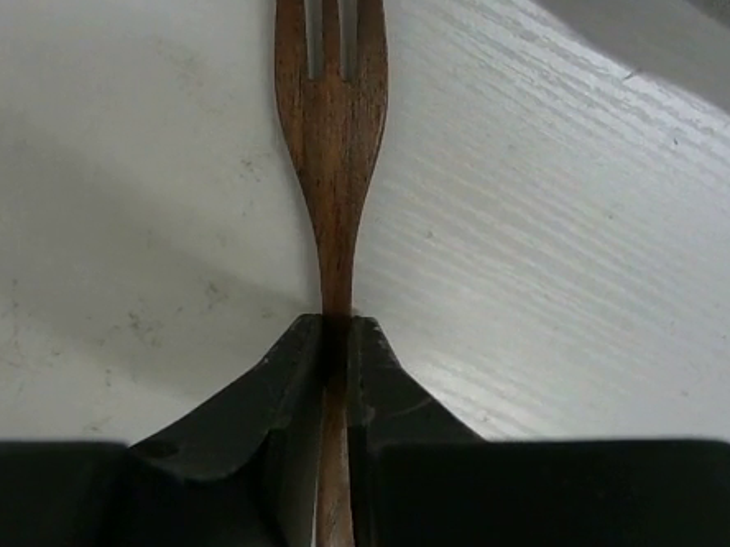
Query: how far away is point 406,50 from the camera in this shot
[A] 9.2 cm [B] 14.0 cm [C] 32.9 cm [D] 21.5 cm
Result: B
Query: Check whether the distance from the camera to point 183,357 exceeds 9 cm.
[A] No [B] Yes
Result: B
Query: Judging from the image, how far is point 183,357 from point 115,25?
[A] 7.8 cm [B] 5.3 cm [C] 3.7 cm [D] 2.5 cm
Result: A
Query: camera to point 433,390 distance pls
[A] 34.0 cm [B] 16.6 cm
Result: B
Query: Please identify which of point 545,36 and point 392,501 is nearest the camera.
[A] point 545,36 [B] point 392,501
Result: B
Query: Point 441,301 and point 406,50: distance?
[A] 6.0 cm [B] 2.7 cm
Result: A
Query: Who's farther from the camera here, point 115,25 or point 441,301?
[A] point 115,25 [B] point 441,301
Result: B
